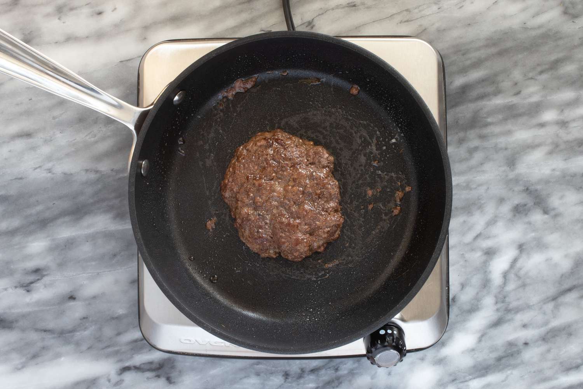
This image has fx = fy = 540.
### Kindly provide the distance between the pan rim at <336, 341> and the browned burger patty at <283, 195>. Report lengths in cm. Roughly is fine.
About 13 centimeters.

### Exceeds 4.6 centimeters in width: the browned burger patty at <283, 195>? Answer yes or no.
Yes.

### Width of the hot plate control knob at <386, 346> please. Report lengths in cm. Roughly is fine.
About 3 centimeters.

### Is the pan rim at <336, 341>'s width under 10 centimeters? Answer yes or no.
No.

### What depth would a depth sensor at the camera report for the pan rim at <336, 341>? Report lengths in cm. Roughly is fine.
About 42 centimeters.

